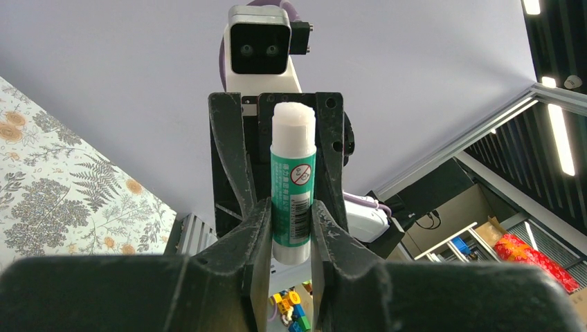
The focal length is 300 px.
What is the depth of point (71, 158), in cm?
57.8
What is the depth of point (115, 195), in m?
0.620
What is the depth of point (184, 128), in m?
0.697
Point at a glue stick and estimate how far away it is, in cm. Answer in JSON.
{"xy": [294, 117], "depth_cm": 11.4}
